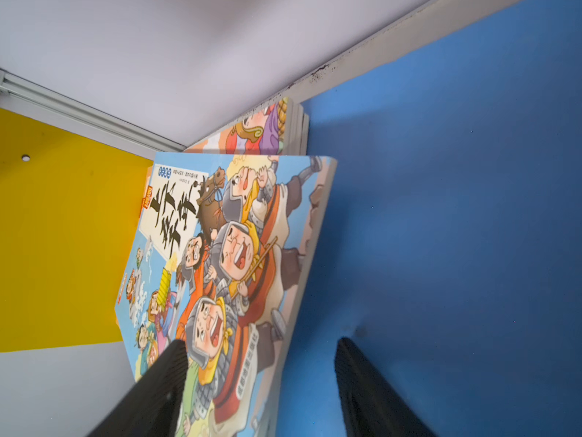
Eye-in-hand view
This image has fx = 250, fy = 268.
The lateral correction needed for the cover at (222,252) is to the left.
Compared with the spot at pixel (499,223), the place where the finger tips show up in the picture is lower.
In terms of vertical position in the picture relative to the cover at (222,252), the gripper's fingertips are further down.
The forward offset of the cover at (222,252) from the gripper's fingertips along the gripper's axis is 4.6cm.
